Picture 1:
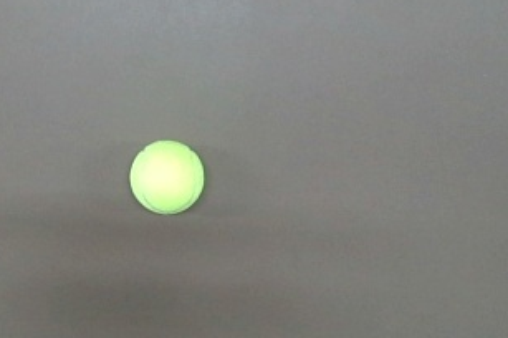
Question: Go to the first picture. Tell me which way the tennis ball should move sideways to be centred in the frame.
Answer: Right.

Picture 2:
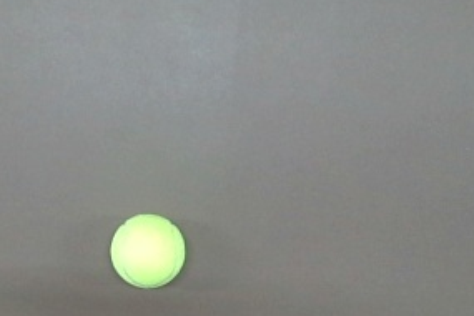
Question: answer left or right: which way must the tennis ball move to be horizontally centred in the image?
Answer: Right.

